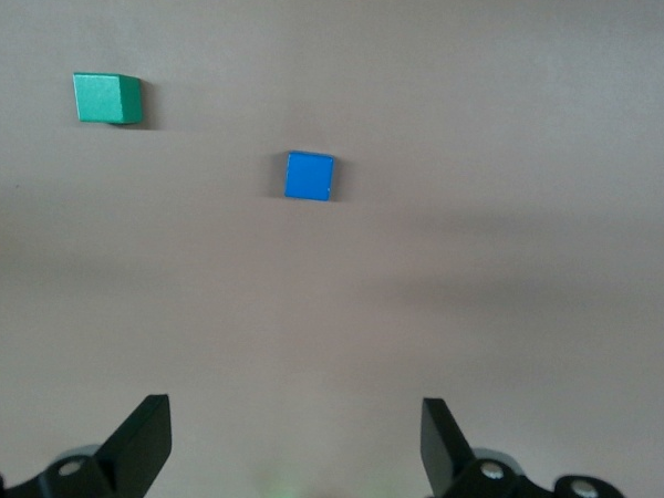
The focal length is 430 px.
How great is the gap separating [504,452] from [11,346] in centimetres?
73.3

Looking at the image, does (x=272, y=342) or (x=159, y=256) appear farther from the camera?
(x=272, y=342)

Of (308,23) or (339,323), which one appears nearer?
(308,23)

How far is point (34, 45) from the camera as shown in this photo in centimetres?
47.4

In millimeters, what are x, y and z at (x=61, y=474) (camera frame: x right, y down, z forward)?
(-65, 54, 101)

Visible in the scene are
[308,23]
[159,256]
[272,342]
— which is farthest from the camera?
[272,342]

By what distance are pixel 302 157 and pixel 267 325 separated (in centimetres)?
23.9

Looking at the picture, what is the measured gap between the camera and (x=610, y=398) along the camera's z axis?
62.6cm

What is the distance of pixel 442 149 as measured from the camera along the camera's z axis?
517 millimetres

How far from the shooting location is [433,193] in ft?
1.746

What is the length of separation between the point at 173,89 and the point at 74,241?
0.234 metres

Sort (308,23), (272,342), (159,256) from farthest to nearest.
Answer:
1. (272,342)
2. (159,256)
3. (308,23)

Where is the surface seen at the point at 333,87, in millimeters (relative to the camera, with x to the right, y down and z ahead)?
(2, -186, 494)

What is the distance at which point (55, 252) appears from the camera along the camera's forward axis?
1.789ft

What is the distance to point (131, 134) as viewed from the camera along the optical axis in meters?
0.504

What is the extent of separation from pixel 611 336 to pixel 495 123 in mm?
348

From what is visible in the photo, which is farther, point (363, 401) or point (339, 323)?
point (363, 401)

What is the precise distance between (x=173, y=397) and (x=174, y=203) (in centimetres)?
28.7

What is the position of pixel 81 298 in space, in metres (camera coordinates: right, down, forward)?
(-0.335, 0.066, 0.565)

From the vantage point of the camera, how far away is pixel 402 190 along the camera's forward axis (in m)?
0.530

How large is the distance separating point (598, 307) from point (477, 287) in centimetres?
17.3

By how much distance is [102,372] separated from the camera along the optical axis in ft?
1.965

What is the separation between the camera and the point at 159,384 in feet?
1.989
